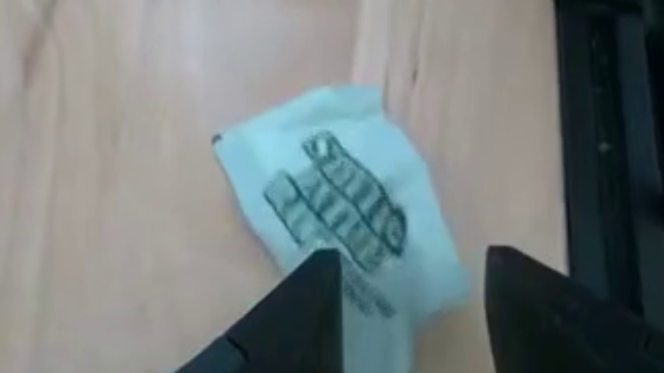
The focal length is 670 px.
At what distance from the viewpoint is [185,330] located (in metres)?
0.12

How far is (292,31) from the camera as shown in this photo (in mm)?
141

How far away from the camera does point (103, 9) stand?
0.469 feet

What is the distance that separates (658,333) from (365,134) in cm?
6.5

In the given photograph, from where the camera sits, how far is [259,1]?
144 mm

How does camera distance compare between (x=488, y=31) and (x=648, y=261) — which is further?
(x=488, y=31)

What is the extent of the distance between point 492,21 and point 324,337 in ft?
0.29

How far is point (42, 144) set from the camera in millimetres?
131

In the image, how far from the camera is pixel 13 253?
0.404 ft

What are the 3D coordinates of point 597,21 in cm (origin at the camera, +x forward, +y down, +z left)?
(13.8, -3.5, -5.7)

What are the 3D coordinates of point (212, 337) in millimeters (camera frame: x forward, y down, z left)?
(117, 26, 21)

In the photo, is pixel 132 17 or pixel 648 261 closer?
pixel 648 261

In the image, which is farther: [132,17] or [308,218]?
[132,17]

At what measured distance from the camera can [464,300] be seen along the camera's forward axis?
117mm

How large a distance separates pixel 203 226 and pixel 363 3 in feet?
0.20

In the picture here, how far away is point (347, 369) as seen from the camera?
0.363 ft

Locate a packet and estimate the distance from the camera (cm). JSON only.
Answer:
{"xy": [353, 232], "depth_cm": 11.6}
